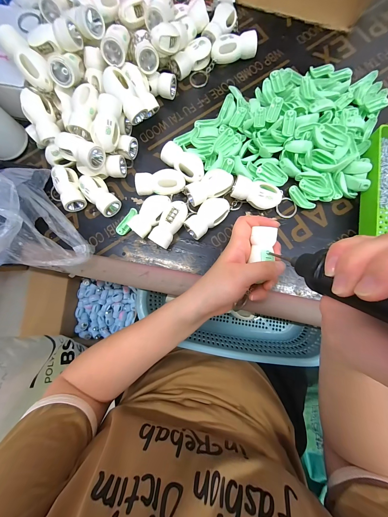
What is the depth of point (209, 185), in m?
0.278
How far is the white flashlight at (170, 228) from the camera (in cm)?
28.8
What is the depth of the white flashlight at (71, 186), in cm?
29.8
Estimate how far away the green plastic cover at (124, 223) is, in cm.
29.8
